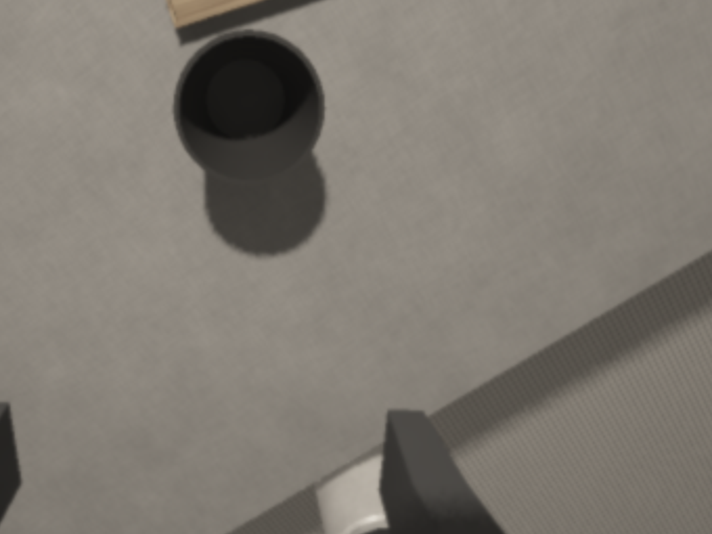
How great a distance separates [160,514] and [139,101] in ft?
1.133

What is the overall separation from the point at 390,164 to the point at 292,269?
103 mm

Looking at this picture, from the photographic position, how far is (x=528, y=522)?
1628mm

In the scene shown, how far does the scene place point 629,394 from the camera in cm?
154.0

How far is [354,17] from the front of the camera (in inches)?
14.81

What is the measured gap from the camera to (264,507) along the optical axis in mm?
500

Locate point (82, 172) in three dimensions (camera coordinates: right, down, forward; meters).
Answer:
(-0.190, -0.066, 0.370)

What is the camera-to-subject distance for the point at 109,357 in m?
0.421

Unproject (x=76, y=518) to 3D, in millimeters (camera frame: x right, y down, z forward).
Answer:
(-241, 215, 466)

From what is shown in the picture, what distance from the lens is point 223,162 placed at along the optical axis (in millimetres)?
333

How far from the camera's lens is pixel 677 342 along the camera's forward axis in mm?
1511

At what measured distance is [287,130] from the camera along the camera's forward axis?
360mm
